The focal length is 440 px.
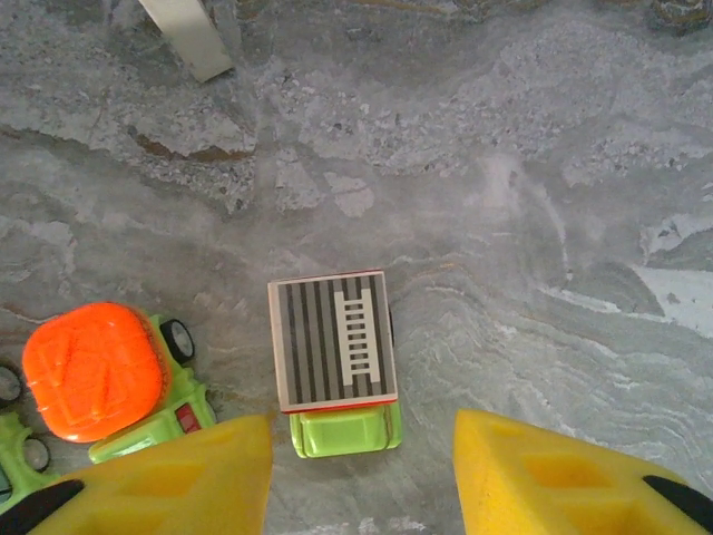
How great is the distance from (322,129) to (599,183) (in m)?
0.088

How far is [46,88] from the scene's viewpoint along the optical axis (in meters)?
0.136

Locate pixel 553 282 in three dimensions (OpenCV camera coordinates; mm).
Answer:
(59, 4, 132)

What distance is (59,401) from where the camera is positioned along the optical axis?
0.092 m

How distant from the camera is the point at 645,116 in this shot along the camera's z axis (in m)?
0.136

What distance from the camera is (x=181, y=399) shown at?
0.111m

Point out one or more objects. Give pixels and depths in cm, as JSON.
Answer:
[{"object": "white shelf leg", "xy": [184, 33], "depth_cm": 11.0}, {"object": "orange-topped truck", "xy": [100, 373], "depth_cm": 9.4}, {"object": "desk", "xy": [535, 223], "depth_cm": 13.3}, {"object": "grey-striped truck", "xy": [332, 357], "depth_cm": 9.4}]

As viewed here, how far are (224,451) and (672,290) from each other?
5.31 inches

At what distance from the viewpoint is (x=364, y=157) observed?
13.5 centimetres

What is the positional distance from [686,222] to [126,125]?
177 millimetres

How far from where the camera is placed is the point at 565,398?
0.425 feet

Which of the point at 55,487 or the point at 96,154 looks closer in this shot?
the point at 55,487

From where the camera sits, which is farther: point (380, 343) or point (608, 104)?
point (608, 104)

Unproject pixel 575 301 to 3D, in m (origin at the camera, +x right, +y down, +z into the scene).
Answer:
(0.066, 0.010, 0.132)

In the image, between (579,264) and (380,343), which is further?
(579,264)

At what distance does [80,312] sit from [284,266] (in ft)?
0.178

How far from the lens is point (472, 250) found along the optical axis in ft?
0.435

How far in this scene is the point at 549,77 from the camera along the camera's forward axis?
0.137 meters
